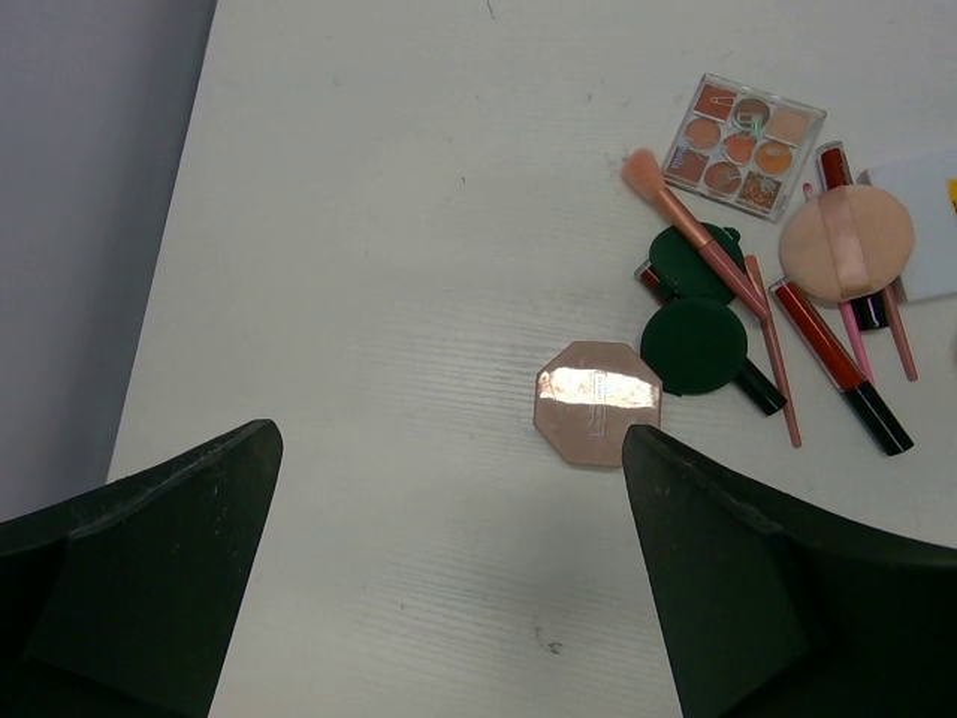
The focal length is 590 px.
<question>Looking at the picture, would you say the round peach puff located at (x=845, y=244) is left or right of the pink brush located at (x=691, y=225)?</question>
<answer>right</answer>
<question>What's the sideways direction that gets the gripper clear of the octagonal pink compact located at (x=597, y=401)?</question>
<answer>left</answer>
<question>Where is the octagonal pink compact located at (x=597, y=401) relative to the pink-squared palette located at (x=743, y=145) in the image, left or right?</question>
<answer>left</answer>
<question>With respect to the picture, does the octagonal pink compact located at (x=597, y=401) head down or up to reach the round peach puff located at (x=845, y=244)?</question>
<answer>up</answer>
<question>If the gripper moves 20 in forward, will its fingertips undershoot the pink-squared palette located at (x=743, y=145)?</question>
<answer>no</answer>
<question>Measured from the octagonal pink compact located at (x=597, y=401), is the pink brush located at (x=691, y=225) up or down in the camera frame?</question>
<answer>up</answer>
